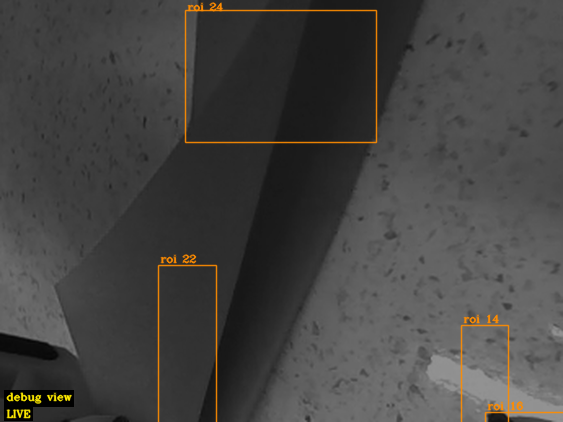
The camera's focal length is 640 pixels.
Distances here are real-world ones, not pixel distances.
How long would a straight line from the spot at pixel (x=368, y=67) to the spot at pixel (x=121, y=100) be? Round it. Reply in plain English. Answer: About 0.11 m apart.
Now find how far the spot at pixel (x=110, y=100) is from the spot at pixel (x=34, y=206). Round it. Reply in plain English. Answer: approx 0.08 m
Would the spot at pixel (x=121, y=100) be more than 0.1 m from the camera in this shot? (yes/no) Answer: yes
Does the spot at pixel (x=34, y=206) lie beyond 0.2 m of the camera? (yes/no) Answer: yes
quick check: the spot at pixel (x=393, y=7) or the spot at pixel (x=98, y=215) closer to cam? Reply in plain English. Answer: Pretty sure it's the spot at pixel (x=393, y=7).
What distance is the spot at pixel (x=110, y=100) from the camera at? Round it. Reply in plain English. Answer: It's 0.23 m away.
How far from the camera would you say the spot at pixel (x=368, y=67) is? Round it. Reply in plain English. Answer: The camera is 0.15 m from the spot at pixel (x=368, y=67).
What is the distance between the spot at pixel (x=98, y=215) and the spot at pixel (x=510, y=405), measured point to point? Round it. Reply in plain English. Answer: About 0.17 m.
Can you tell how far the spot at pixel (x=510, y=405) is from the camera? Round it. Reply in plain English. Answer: It's 0.13 m away.
